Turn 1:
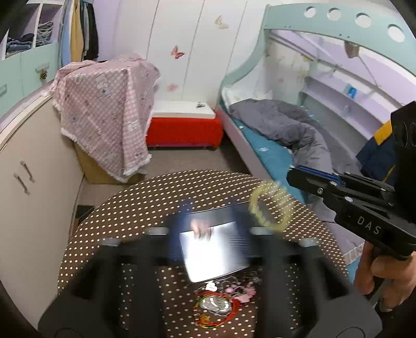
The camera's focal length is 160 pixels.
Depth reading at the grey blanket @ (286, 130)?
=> I'd estimate 108.7 centimetres.
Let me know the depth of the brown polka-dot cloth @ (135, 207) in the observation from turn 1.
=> 25.8 centimetres, roughly.
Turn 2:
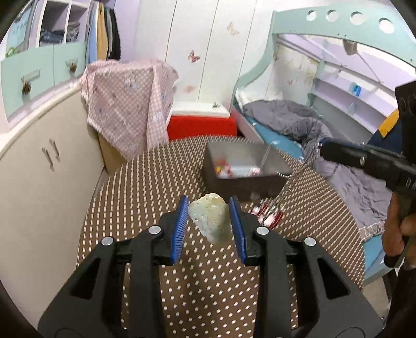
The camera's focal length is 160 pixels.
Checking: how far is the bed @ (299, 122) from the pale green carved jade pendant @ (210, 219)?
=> My estimate is 127.1 centimetres.
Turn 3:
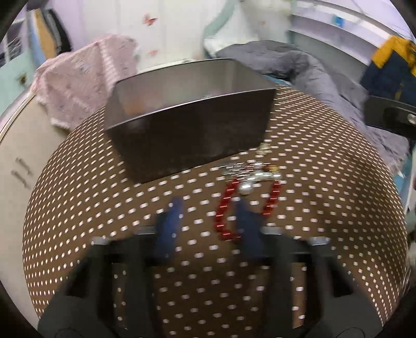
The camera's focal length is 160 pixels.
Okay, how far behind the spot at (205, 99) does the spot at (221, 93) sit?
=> The spot at (221, 93) is 10.2 centimetres farther back.
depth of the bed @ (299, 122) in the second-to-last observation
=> 110.5 centimetres from the camera.
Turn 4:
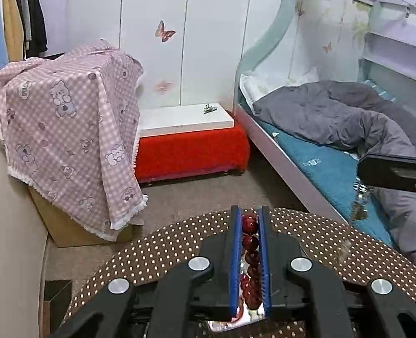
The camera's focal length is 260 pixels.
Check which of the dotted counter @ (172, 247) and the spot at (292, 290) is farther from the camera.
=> My answer is the dotted counter @ (172, 247).
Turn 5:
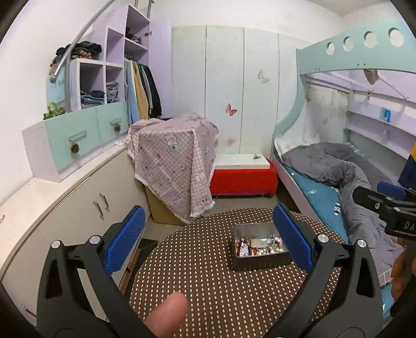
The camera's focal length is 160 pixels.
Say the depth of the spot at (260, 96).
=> About 154.9 centimetres.
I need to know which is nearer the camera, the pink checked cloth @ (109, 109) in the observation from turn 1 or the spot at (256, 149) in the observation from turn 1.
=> The pink checked cloth @ (109, 109) in the observation from turn 1, I think.
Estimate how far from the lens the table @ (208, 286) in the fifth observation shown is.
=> I'd estimate 25.9 centimetres.
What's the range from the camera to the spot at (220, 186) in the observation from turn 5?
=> Approximately 156.9 centimetres.
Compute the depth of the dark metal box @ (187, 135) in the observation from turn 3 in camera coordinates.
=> I'd say 11.7 centimetres.
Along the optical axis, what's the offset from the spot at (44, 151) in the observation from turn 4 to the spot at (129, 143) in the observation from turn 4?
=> The spot at (129, 143) in the observation from turn 4 is 41.2 centimetres farther back.
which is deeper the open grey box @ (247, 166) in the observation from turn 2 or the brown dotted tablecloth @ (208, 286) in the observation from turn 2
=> Probably the open grey box.
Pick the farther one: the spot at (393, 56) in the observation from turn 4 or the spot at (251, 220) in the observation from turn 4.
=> That would be the spot at (393, 56) in the observation from turn 4.
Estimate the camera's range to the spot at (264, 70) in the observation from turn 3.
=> Its depth is about 96.5 centimetres.
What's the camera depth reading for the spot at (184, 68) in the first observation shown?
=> I'd say 132.7 centimetres.
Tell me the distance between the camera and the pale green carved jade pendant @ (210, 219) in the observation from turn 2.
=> It's about 11.4 centimetres away.
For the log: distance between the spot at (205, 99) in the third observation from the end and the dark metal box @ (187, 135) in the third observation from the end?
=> 3.0 centimetres or so.
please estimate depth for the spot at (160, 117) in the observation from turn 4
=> Approximately 152.7 centimetres.
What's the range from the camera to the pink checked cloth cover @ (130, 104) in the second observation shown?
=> 84.0 centimetres from the camera.
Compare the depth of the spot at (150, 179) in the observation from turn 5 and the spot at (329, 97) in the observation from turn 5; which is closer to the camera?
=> The spot at (150, 179) in the observation from turn 5.
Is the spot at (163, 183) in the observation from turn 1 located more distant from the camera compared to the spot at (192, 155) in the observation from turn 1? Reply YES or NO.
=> NO
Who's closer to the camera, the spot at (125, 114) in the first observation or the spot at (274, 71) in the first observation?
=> Pretty sure it's the spot at (125, 114) in the first observation.
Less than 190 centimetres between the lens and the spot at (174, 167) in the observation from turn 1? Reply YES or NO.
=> YES
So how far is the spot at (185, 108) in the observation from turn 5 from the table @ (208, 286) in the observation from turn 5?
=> I'd say 161.6 centimetres.
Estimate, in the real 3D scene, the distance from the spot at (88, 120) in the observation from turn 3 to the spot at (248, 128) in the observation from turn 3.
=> Looks like 25.6 centimetres.
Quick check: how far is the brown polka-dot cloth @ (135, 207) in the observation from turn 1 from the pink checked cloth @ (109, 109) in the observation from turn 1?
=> 68.9 centimetres
